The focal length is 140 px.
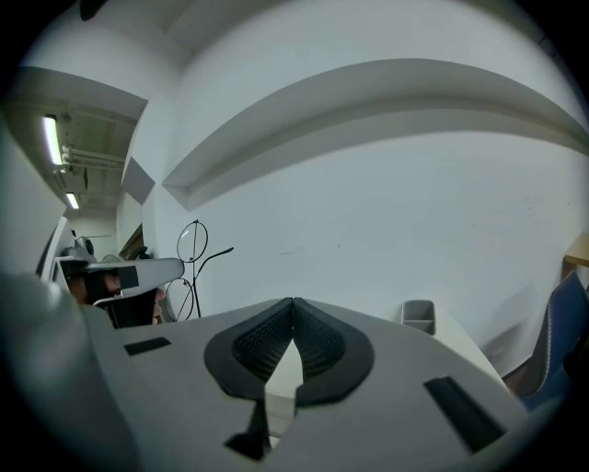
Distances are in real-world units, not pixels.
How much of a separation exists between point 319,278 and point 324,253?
0.251 feet

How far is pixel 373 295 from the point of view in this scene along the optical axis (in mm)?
327

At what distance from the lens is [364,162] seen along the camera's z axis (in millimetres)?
310

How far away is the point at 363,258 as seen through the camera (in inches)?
13.10

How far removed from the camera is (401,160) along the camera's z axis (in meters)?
0.27

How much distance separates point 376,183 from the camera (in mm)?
305

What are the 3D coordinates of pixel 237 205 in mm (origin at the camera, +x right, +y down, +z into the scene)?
(-204, -101, 465)

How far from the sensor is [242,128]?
34.3cm

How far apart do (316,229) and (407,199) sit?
0.25m

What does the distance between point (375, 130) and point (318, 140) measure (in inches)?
6.13

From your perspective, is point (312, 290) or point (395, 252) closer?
point (395, 252)

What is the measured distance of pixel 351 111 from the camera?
11.81 inches

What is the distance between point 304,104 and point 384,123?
0.22 metres

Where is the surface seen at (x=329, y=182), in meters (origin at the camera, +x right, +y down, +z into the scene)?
(0.090, -0.135, 0.347)

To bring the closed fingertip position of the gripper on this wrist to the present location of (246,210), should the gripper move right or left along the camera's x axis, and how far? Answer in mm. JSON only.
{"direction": "left", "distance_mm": 161}

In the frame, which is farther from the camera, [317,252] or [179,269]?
[317,252]

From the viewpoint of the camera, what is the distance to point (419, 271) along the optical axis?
27.9 centimetres

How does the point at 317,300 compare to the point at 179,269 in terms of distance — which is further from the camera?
the point at 317,300

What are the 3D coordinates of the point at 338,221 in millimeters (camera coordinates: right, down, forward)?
(110, -31, 349)

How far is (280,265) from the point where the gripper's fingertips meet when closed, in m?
0.32

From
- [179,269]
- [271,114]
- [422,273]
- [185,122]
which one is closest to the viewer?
[179,269]

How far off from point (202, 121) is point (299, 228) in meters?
0.49

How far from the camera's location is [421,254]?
0.903ft

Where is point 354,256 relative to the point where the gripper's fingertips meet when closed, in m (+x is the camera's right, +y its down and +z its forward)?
(0.160, 0.007, 0.234)

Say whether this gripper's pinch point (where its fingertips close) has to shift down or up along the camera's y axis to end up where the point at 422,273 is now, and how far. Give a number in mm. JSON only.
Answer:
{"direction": "down", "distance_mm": 49}

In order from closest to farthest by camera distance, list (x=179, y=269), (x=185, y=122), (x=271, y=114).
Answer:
(x=179, y=269) → (x=271, y=114) → (x=185, y=122)

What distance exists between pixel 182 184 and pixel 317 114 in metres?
0.66
